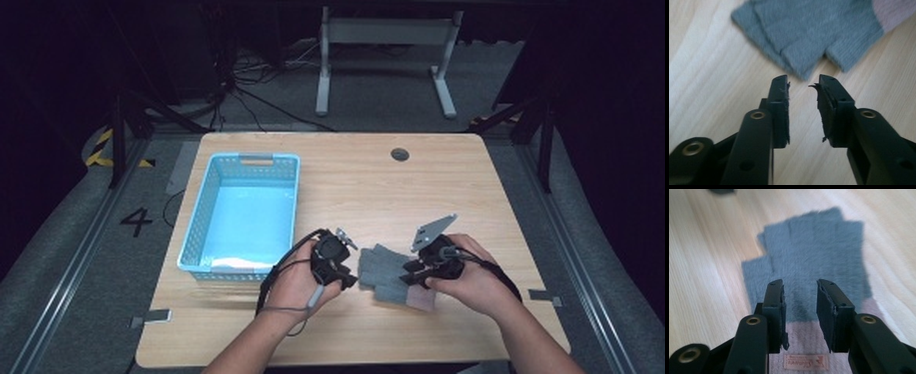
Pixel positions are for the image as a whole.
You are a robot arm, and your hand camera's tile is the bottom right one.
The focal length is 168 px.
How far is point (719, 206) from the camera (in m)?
0.19
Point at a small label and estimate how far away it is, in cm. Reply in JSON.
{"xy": [804, 362], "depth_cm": 15.0}
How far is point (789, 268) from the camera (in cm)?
16.4
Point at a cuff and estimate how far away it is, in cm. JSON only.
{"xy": [808, 341], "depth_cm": 15.4}
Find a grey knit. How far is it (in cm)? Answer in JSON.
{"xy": [816, 254], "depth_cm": 16.2}
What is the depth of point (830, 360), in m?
0.15
